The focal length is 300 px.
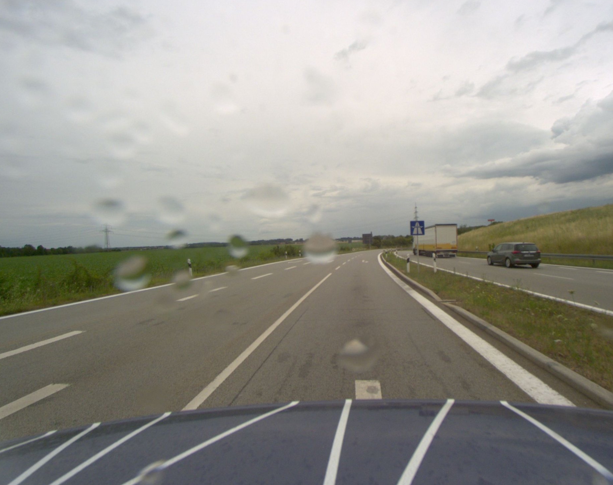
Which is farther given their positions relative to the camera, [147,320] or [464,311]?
[147,320]

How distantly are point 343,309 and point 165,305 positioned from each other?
5.23m

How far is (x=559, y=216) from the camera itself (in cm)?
4259

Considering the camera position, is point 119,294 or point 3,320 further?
point 119,294

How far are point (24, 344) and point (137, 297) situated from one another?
18.8 feet

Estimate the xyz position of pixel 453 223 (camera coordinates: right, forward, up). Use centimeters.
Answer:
(1712, 3279, 216)

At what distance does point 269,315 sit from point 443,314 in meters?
4.16

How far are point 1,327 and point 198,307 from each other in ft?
13.9

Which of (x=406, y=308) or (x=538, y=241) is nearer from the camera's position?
(x=406, y=308)

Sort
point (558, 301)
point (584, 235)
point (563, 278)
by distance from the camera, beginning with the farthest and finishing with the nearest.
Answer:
1. point (584, 235)
2. point (563, 278)
3. point (558, 301)

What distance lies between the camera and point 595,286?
9.57 metres

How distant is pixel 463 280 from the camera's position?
37.5 feet

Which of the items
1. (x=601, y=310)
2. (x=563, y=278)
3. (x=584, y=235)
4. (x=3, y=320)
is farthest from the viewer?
(x=584, y=235)

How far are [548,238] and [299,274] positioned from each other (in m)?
30.7

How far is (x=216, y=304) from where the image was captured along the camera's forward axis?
30.1 ft

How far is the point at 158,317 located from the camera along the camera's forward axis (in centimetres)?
791

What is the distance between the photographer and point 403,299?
28.9 ft

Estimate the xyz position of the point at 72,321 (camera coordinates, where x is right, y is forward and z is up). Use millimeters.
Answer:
(-5589, 8253, -1929)

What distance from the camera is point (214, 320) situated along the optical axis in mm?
7284

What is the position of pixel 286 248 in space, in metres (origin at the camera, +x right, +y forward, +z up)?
(-2.46, 44.55, -0.96)

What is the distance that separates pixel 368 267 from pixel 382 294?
12663mm

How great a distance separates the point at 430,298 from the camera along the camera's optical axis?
8.41 metres

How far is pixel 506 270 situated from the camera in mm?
16301
